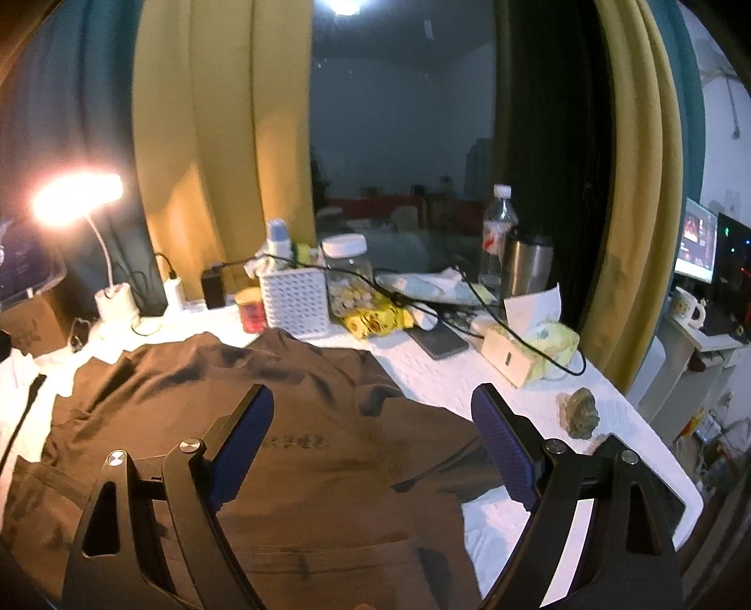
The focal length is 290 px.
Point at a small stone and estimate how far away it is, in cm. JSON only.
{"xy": [582, 418], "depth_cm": 23.7}
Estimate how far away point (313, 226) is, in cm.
45.4
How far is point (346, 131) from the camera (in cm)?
58.1
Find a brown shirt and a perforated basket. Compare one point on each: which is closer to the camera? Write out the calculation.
Brown shirt: at (345, 513), depth ≈ 19.6 cm
Perforated basket: at (295, 301), depth ≈ 41.4 cm
Compare the depths: 19.6 < 41.4
Answer: brown shirt
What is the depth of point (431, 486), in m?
0.21
